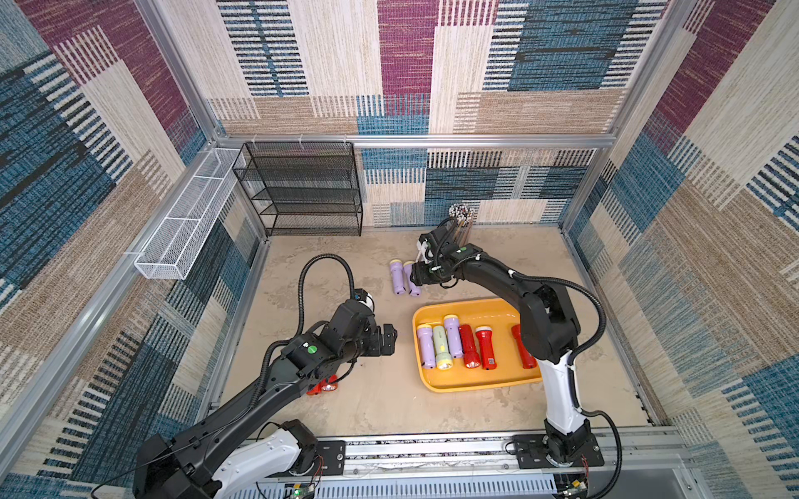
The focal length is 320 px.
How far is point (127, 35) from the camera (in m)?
0.659
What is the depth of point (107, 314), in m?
0.576
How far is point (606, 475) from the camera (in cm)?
72.1
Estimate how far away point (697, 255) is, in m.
0.705
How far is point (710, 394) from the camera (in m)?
0.689
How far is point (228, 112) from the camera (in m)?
0.896
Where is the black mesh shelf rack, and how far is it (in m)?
(296, 186), 1.110 m
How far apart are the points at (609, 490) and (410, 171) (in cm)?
99.0
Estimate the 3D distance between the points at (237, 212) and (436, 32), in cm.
82.9
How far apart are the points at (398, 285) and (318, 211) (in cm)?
43.6
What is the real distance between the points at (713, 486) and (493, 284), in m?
0.675
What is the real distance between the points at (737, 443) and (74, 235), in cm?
131.2
